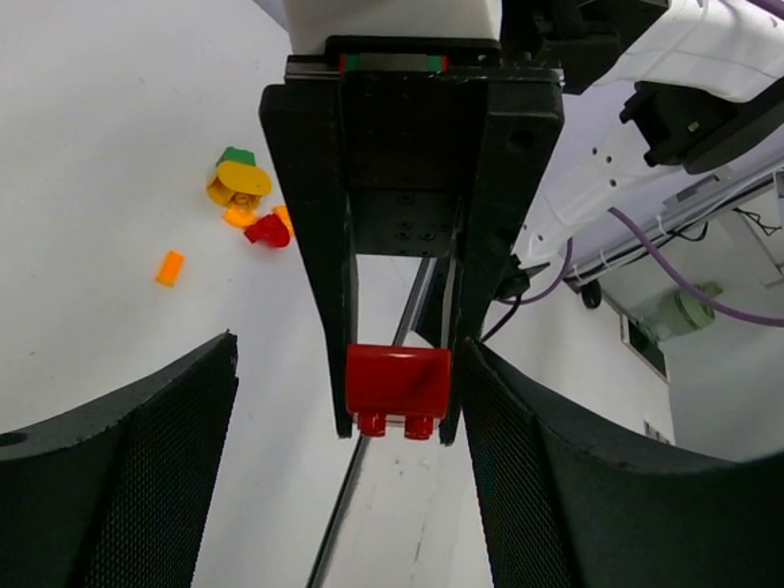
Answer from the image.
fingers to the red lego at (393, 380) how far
Approximately 27 millimetres
